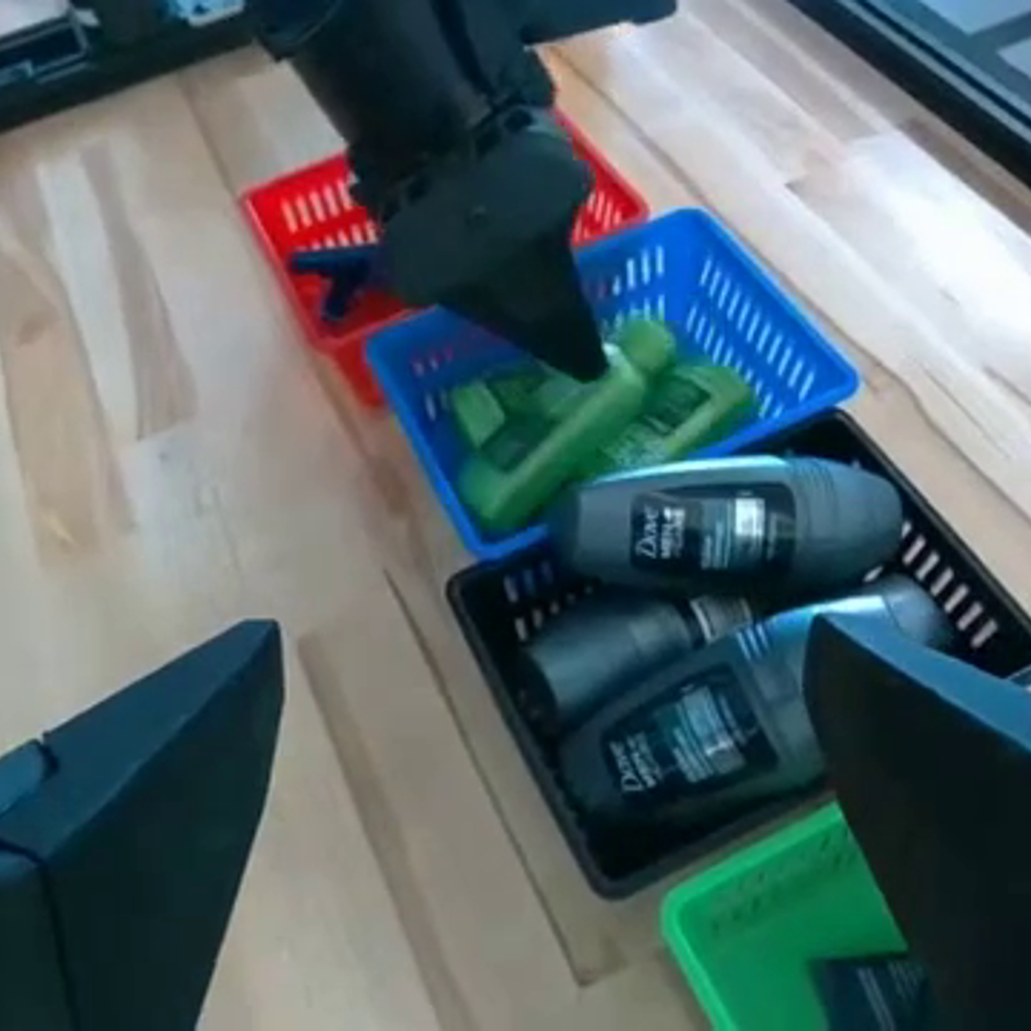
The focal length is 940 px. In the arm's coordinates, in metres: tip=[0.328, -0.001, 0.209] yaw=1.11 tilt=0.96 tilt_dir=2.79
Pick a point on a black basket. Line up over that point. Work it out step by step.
Black basket: at (511, 591)
Going straight down, the gripper lands at: (628, 963)
Gap right in the picture ≈ -0.029 m
Gap up in the picture ≈ 0.111 m
Picture right, in the arm's axes = (cos(yaw), sin(yaw)) = (cos(1.11), sin(1.11)) = (0.445, 0.896)
Picture up, in the arm's axes = (-sin(yaw), cos(yaw)) = (-0.896, 0.445)
Move = gap right * picture right + gap up * picture up = -0.029 * (0.445, 0.896) + 0.111 * (-0.896, 0.445) = (-0.112, 0.023) m
Target = tip + move = (0.328, -0.001) + (-0.112, 0.023) = (0.216, 0.022) m
Length of the move = sqrt((-0.112)^2 + 0.023^2) = 0.114 m
Lined up already (within 0.02 m)? 0.114 >= 0.02, so no
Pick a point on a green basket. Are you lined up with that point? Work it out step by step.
Green basket: at (783, 906)
Going straight down, the gripper lands at: (628, 963)
Gap right in the picture ≈ 0.049 m
Gap up in the picture ≈ 0.014 m
Picture right, in the arm's axes = (cos(yaw), sin(yaw)) = (cos(1.11), sin(1.11)) = (0.445, 0.896)
Picture up, in the arm's axes = (-sin(yaw), cos(yaw)) = (-0.896, 0.445)
Move = gap right * picture right + gap up * picture up = 0.049 * (0.445, 0.896) + 0.014 * (-0.896, 0.445) = (0.009, 0.050) m
Target = tip + move = (0.328, -0.001) + (0.009, 0.050) = (0.337, 0.049) m
Length of the move = sqrt(0.009^2 + 0.050^2) = 0.051 m
Lined up (within 0.02 m)? 0.051 >= 0.02, so no
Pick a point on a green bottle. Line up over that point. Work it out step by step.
Green bottle: at (700, 399)
Going straight down, the gripper lands at: (628, 963)
Gap right in the picture ≈ 0.047 m
Gap up in the picture ≈ 0.198 m
Picture right, in the arm's axes = (cos(yaw), sin(yaw)) = (cos(1.11), sin(1.11)) = (0.445, 0.896)
Picture up, in the arm's axes = (-sin(yaw), cos(yaw)) = (-0.896, 0.445)
Move = gap right * picture right + gap up * picture up = 0.047 * (0.445, 0.896) + 0.198 * (-0.896, 0.445) = (-0.156, 0.130) m
Target = tip + move = (0.328, -0.001) + (-0.156, 0.130) = (0.172, 0.129) m
Length of the move = sqrt((-0.156)^2 + 0.130^2) = 0.203 m
Lined up already (within 0.02 m)? 0.203 >= 0.02, so no
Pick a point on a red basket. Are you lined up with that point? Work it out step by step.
Red basket: at (305, 216)
Going straight down, the gripper lands at: (628, 963)
Gap right in the picture ≈ -0.122 m
Gap up in the picture ≈ 0.317 m
Picture right, in the arm's axes = (cos(yaw), sin(yaw)) = (cos(1.11), sin(1.11)) = (0.445, 0.896)
Picture up, in the arm's axes = (-sin(yaw), cos(yaw)) = (-0.896, 0.445)
Move = gap right * picture right + gap up * picture up = -0.122 * (0.445, 0.896) + 0.317 * (-0.896, 0.445) = (-0.338, 0.032) m
Target = tip + move = (0.328, -0.001) + (-0.338, 0.032) = (-0.010, 0.031) m
Length of the move = sqrt((-0.338)^2 + 0.032^2) = 0.340 m
Lined up (within 0.02 m)? 0.340 >= 0.02, so no
